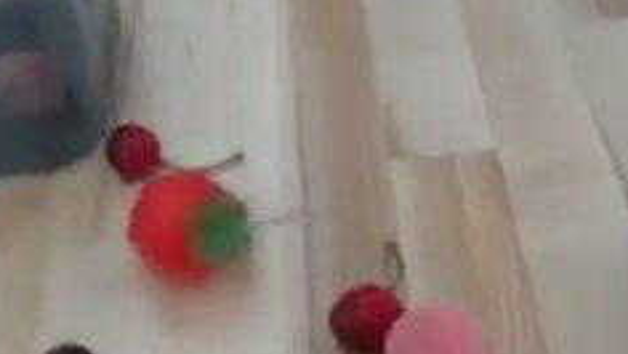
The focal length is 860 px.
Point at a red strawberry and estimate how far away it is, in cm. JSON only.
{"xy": [190, 227], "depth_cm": 30.0}
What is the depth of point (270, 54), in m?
0.397
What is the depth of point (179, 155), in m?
0.355
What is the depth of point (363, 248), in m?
0.318
